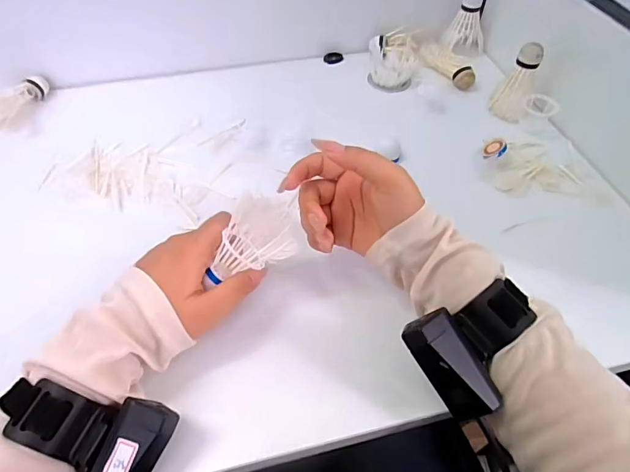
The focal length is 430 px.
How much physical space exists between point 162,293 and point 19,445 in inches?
4.57

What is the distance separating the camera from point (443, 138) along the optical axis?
0.49m

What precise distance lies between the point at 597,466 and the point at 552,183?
296 millimetres

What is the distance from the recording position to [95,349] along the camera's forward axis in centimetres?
27.5

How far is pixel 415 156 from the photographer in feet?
1.59

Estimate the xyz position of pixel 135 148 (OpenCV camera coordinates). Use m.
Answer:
(-0.205, -0.100, 0.486)

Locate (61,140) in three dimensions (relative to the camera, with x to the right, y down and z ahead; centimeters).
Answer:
(-29.6, -11.1, 49.7)

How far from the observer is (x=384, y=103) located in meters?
0.54

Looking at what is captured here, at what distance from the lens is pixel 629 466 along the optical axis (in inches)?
9.64

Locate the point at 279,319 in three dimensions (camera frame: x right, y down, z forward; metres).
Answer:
(-0.029, 0.070, 0.357)

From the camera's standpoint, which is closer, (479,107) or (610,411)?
(610,411)

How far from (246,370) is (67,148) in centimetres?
34.3

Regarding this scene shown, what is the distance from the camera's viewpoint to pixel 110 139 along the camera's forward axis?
0.50 m

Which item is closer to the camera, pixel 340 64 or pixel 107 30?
pixel 340 64

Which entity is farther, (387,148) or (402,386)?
(387,148)

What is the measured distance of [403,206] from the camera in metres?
0.30

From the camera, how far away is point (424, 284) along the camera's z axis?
311 mm

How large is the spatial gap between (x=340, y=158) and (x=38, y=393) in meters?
0.24

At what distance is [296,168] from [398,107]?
26.6 centimetres

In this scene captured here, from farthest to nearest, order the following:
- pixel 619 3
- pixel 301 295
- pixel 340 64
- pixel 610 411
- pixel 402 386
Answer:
pixel 340 64
pixel 619 3
pixel 301 295
pixel 402 386
pixel 610 411

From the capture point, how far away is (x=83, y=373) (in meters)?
0.26

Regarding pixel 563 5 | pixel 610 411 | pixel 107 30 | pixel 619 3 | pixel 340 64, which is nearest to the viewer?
pixel 610 411

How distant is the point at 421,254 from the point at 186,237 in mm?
175
